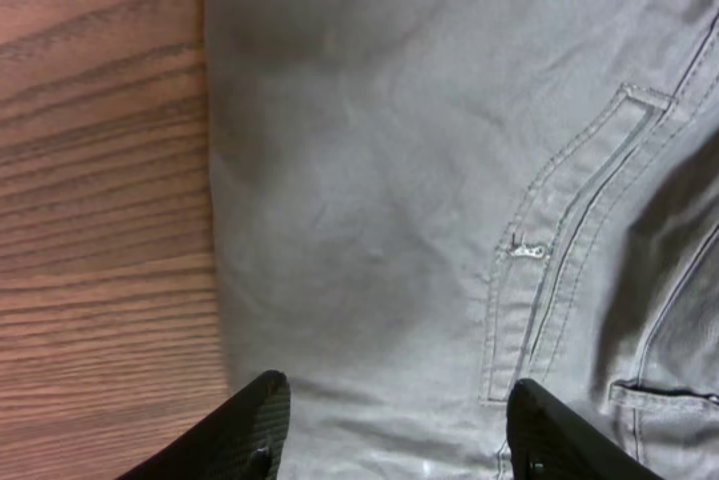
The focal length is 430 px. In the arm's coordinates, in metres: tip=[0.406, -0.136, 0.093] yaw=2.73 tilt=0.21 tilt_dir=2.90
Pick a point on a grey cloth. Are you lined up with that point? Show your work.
Grey cloth: pixel (414, 200)
Spot straight below the gripper: (351, 224)
Error right in the image: about 0.027 m
Error up in the image: about 0.010 m
Image right, in the arm's axes = (cos(yaw), sin(yaw)) = (cos(2.73), sin(2.73)) = (-0.916, 0.400)
Image up, in the arm's axes = (-sin(yaw), cos(yaw)) = (-0.400, -0.916)
Move = error right * image right + error up * image up = 0.027 * (-0.916, 0.400) + 0.010 * (-0.400, -0.916) = (-0.029, 0.002) m
New position = tip + move = (0.406, -0.136) + (-0.029, 0.002) = (0.377, -0.134) m
Length of the move = sqrt((-0.029)^2 + 0.002^2) = 0.029 m
Lined up (within 0.02 m)? 0.029 >= 0.02, so no
